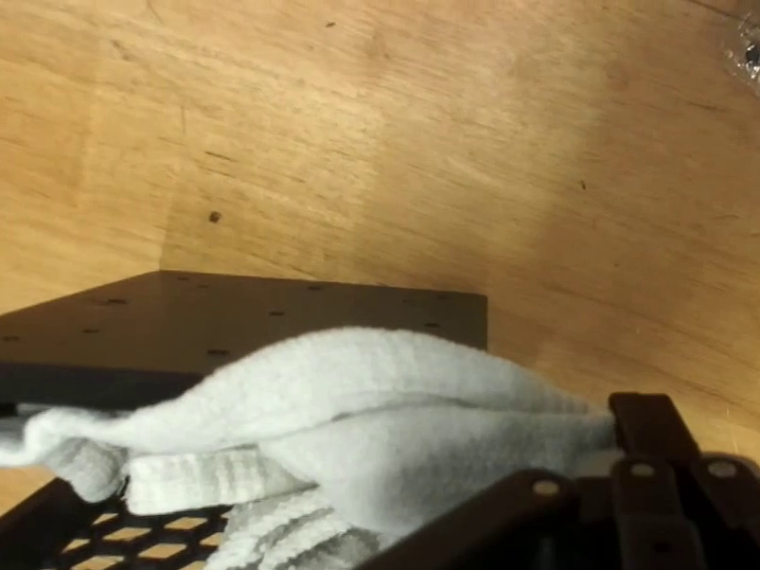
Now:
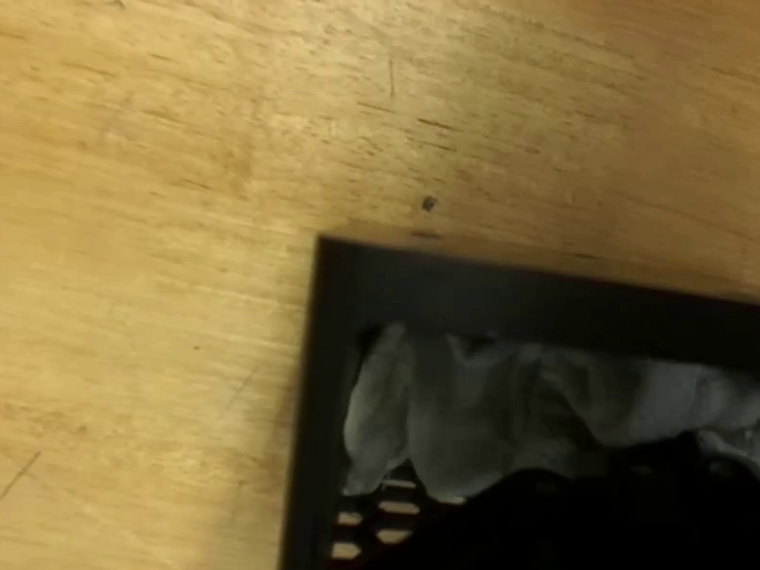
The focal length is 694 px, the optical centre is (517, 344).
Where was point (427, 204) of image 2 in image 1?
[213, 218]
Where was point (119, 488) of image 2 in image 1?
out of view
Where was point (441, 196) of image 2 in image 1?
[224, 212]
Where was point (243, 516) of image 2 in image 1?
hidden
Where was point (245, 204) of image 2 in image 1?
[74, 209]
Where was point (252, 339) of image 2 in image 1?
hidden
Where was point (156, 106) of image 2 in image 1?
[9, 135]
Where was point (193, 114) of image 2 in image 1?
[35, 141]
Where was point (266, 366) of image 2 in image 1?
hidden
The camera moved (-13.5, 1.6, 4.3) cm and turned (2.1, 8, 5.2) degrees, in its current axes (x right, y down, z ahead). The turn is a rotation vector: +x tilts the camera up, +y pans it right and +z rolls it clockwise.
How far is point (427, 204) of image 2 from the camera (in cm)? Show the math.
Match in image 1: (213, 218)
Lens distortion: small
Without the rotation = (213, 218) rotated by (-2.1, -8, -5.2) degrees = (81, 270)
Shift in x = 81 - 427 = -346 px
Pixels from centre = 81 - 517 = -436 px
Depth = (focal length × move right - pixels from centre × move ahead) / shift = (694 × (-13.5) - (-436) × 4.3) / (-346) = (-9369 - (-1874.8)) / (-346) = -7494.2 / (-346) = 21.7 cm
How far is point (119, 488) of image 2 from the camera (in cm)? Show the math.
Match in image 1: out of view, so can't triangulate
Estimated depth ≈ 21.6 cm
